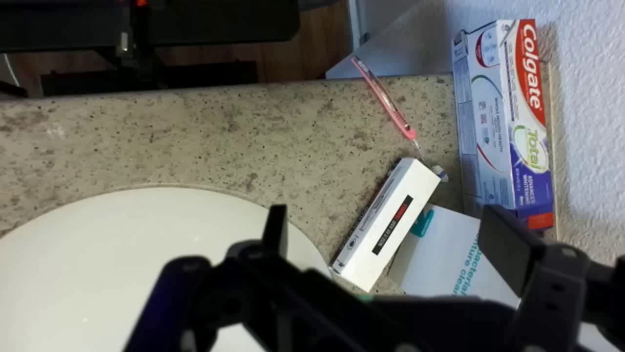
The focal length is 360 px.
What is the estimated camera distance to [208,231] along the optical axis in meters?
0.404

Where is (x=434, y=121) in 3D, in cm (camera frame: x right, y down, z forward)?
(15.4, -7.1, 46.2)

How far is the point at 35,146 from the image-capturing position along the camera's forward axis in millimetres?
348

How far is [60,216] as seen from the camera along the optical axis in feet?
1.179

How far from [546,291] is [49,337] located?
0.464 metres

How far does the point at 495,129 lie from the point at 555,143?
0.086m

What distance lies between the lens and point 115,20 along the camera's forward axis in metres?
0.397

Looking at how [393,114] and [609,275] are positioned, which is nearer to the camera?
[609,275]

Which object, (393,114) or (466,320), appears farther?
(393,114)

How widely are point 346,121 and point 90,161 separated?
0.278 metres

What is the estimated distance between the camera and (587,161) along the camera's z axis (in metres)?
0.398

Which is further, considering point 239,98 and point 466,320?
point 239,98

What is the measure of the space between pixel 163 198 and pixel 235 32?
0.701 ft

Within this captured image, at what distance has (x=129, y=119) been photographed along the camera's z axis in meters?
0.367

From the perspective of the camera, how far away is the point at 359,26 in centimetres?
120.7

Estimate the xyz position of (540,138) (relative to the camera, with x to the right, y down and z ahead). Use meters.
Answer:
(0.256, -0.043, 0.407)

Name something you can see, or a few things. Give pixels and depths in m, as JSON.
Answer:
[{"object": "tabletop", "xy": [244, 132], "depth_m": 0.399}]

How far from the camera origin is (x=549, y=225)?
0.412 meters
